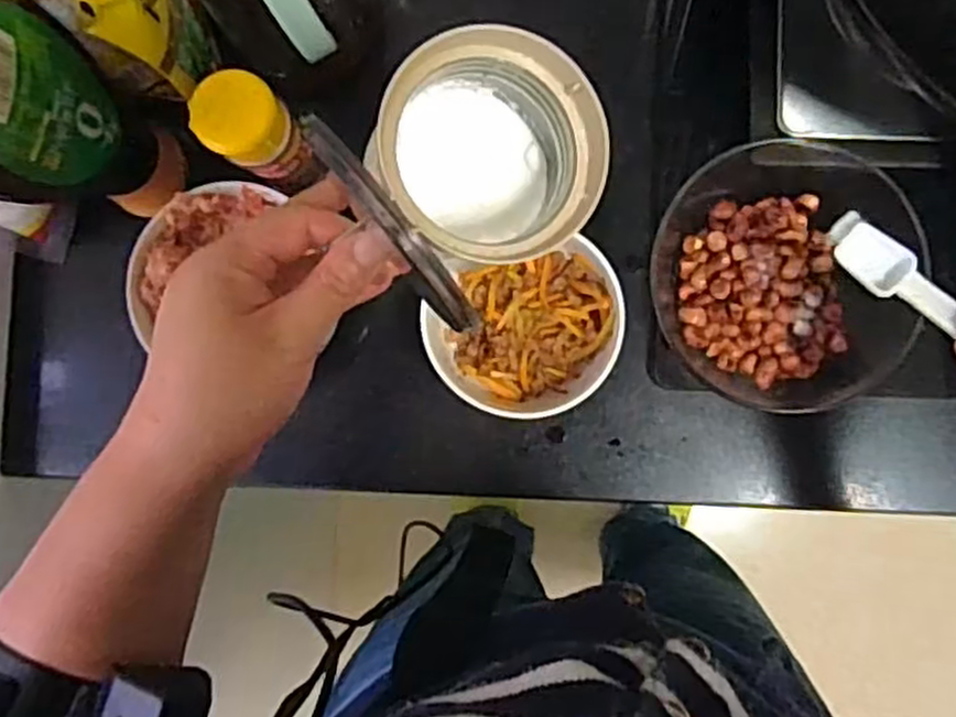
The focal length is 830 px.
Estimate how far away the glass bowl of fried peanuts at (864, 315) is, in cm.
45.1
